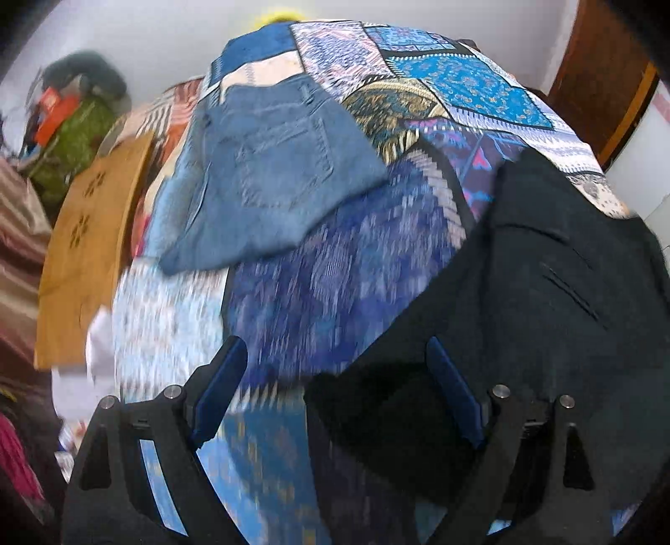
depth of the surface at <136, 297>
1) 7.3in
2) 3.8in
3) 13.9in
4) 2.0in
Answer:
1
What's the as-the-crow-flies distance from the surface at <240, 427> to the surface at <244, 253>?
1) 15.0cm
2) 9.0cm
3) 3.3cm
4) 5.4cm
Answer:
1
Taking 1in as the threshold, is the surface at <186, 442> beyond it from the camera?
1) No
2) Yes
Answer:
2
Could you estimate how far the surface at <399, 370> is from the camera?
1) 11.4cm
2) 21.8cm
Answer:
1
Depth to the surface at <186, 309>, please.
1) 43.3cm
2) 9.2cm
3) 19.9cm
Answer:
3
